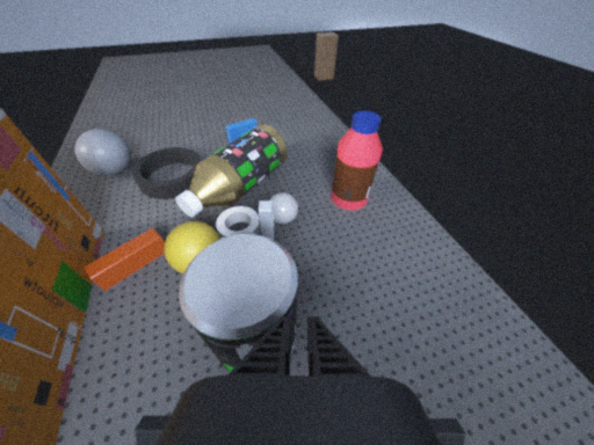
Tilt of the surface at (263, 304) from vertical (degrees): 90 deg
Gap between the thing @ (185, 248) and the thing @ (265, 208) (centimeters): 4.6 cm
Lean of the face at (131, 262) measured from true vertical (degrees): 1 deg
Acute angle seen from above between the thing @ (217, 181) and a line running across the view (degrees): 57 deg
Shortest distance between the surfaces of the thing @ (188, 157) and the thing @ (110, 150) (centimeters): 1.5 cm
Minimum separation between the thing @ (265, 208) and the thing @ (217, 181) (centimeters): 4.9 cm
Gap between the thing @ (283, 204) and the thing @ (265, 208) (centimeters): 0.5 cm
